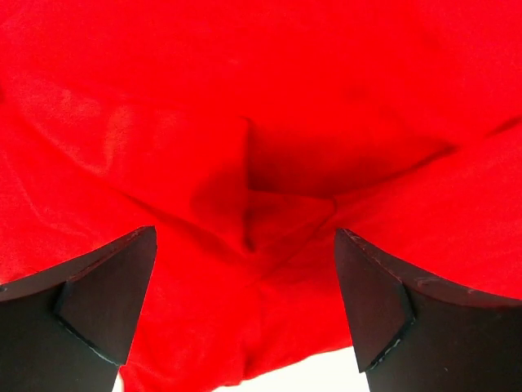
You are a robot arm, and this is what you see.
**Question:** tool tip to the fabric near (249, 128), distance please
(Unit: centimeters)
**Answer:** about 6.7cm

